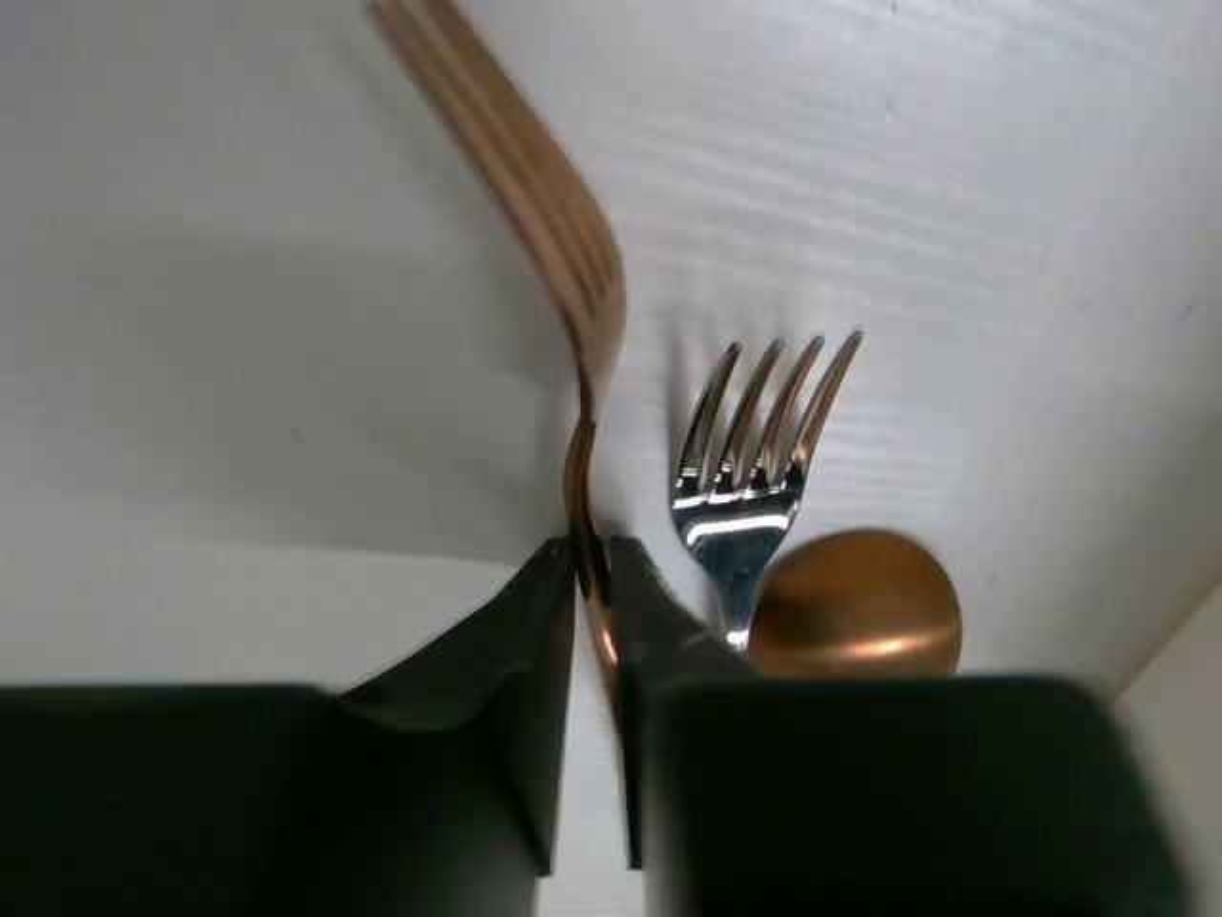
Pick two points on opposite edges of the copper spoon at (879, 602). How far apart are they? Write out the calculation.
True size ≈ 4.6 cm
Edges: (758, 602), (957, 602)
Apparent size = 957 - 758 = 199 px
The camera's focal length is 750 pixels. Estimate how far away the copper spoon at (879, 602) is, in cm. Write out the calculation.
Depth = focal length × true size / apparent size = 750 × 4.6 / 199 = 17.3 cm
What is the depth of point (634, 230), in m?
0.118
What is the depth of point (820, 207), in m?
0.120
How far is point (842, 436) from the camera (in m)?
0.145
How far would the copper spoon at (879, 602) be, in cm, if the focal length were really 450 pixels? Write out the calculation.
Depth = focal length × true size / apparent size = 450 × 4.6 / 199 = 10.4 cm
